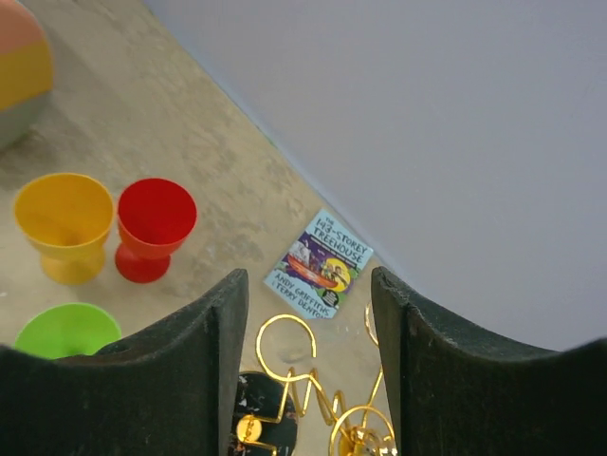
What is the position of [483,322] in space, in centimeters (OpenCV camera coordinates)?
(34.4, 17.7, 73.3)

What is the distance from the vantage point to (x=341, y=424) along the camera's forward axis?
0.295 m

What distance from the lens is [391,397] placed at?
4.55 inches

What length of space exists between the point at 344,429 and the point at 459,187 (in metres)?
0.421

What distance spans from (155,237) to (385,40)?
1.329 ft

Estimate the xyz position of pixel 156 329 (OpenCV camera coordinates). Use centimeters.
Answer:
(-3.7, 2.3, 8.9)

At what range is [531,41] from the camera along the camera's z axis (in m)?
0.423

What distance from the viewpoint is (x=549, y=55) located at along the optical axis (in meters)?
0.421

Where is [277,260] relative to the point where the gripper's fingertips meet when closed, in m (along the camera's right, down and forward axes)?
(-0.055, 0.032, 0.499)

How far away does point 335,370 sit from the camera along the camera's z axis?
627 mm

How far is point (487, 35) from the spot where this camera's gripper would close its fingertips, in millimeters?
442

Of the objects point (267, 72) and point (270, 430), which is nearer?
point (270, 430)

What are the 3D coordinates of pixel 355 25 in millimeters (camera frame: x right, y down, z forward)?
(64, -293, 521)

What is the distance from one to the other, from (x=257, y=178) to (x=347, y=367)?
0.373 meters

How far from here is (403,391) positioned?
0.099 meters

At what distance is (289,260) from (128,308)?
25.8 centimetres

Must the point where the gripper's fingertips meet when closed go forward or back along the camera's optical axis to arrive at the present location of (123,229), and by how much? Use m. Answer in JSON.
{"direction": "forward", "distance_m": 0.237}

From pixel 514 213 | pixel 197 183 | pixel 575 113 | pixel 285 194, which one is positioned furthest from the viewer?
pixel 285 194

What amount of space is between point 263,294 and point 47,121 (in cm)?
41.6

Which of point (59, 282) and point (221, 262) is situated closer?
point (59, 282)

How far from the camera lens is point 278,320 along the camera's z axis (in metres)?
0.608

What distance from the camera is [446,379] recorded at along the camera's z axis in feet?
0.223

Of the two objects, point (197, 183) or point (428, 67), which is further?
point (197, 183)

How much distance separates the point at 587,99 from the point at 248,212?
0.502 m

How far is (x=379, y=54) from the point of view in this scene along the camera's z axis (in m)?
0.526

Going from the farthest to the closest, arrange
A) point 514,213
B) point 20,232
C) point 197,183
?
point 197,183 → point 514,213 → point 20,232

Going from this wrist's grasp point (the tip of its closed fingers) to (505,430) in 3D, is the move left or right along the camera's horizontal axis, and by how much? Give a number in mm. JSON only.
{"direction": "right", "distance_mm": 30}
